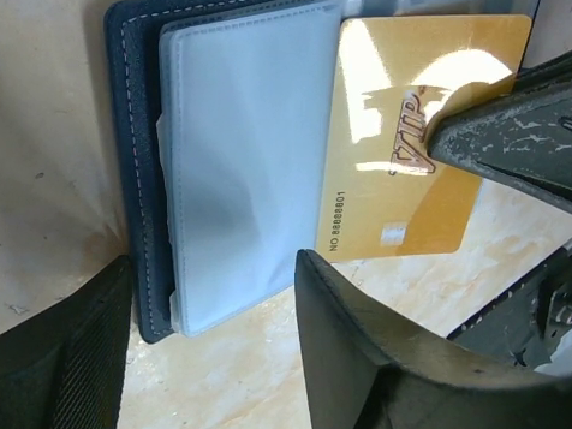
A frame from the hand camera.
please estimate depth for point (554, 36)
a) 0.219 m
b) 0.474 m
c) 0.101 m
a) 0.219 m
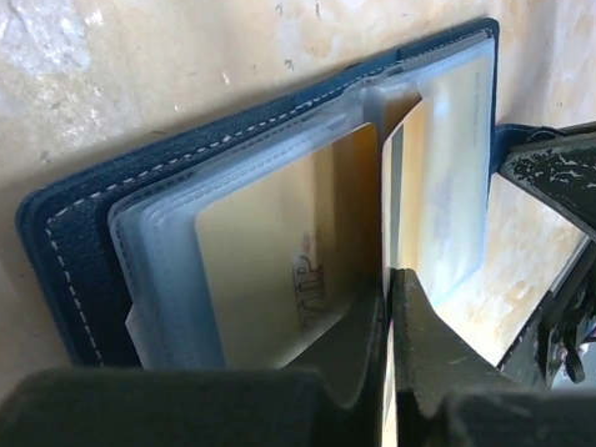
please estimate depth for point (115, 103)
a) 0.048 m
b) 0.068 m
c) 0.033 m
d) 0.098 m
d) 0.098 m
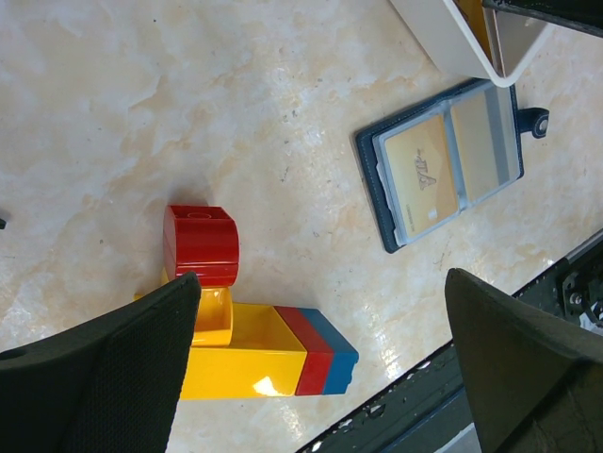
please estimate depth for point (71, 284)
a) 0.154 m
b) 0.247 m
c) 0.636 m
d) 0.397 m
b) 0.247 m
